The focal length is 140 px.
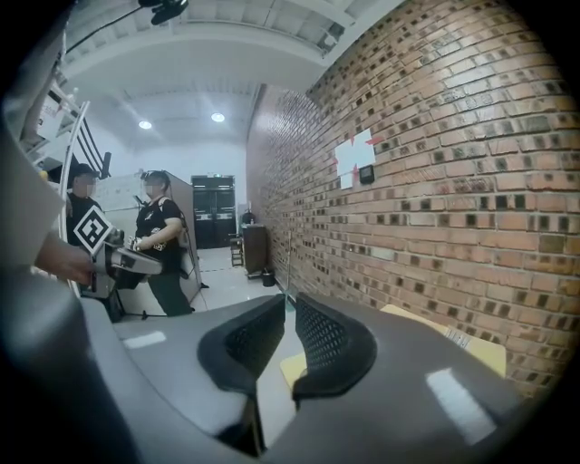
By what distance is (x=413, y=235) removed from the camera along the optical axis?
478 mm

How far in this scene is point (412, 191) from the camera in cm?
46.5

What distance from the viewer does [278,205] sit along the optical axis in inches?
78.61

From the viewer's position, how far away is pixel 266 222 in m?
2.66

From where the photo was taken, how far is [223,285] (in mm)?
2306

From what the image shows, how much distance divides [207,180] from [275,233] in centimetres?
409.5

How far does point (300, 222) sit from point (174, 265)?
4.233 ft

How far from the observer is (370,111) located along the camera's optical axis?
56.2 cm

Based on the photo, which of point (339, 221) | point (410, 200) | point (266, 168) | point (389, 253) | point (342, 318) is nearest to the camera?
point (342, 318)

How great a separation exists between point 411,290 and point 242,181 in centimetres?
552.7

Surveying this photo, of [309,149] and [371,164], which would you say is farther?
[309,149]

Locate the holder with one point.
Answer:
[458,338]

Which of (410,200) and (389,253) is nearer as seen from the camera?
(410,200)

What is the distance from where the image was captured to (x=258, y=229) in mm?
2517

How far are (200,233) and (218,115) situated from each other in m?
4.48

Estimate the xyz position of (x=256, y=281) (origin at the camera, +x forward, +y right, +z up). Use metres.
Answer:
(2.526, -0.661, -1.038)

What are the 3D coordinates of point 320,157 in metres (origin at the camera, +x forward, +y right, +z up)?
(1.028, 0.239, 0.575)

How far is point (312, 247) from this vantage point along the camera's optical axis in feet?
4.08
